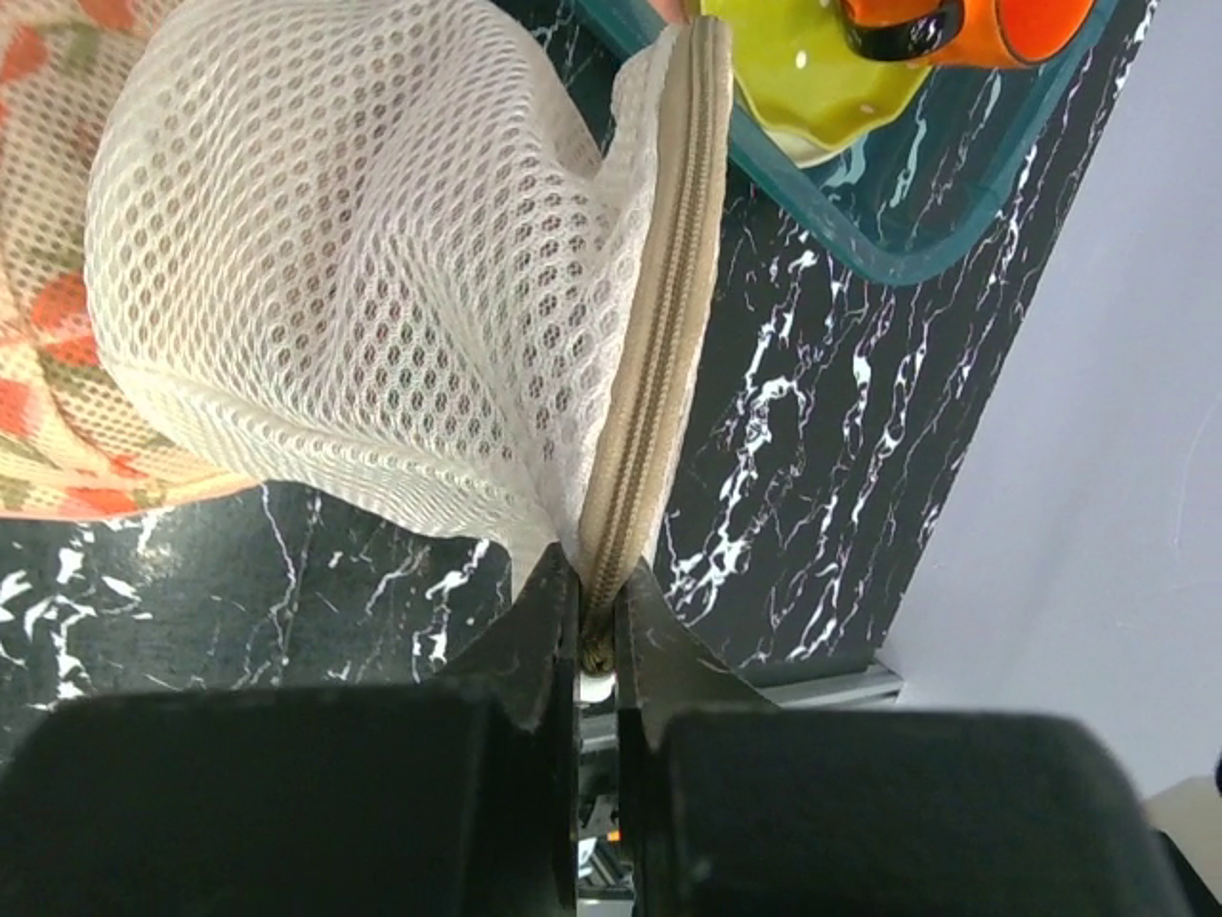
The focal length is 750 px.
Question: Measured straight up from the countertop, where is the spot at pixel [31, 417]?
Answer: It's 5.0cm up.

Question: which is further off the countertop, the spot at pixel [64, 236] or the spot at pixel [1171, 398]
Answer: It's the spot at pixel [1171, 398].

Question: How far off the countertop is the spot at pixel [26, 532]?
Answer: It's 0.0cm up.

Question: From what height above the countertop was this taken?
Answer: It's 30.8cm up.

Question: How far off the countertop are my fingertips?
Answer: The tips are 20.2cm up.

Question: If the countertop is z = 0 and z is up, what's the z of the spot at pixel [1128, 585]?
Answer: Its height is 13.4cm.

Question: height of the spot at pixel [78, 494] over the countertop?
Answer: It's 3.1cm up.

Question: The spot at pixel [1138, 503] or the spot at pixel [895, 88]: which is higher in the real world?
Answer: The spot at pixel [1138, 503] is higher.

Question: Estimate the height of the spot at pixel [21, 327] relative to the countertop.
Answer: It's 5.6cm up.

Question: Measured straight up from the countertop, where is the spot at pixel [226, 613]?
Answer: Its height is 0.0cm.

